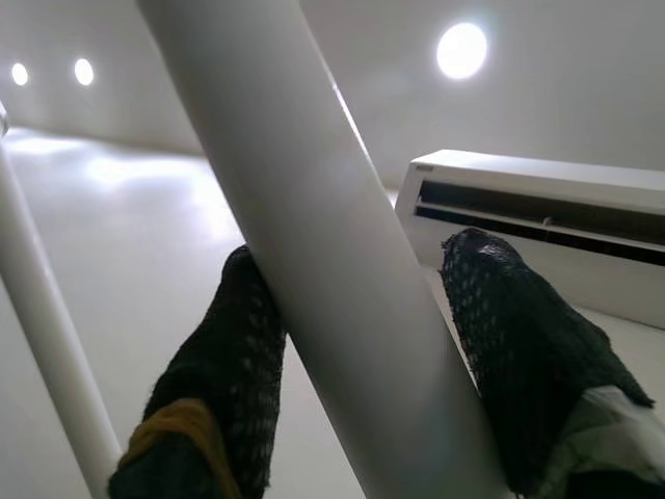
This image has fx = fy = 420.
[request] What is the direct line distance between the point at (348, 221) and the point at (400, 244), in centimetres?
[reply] 1.2 centimetres or so.
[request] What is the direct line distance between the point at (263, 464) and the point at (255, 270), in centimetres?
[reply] 3.2 centimetres or so.
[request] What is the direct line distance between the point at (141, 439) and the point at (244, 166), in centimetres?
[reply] 4.5 centimetres or so.
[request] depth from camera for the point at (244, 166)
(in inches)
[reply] Looks like 2.8 inches.
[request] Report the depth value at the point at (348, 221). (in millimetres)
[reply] I'd say 72 millimetres.
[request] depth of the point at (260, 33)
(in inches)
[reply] Roughly 2.7 inches.
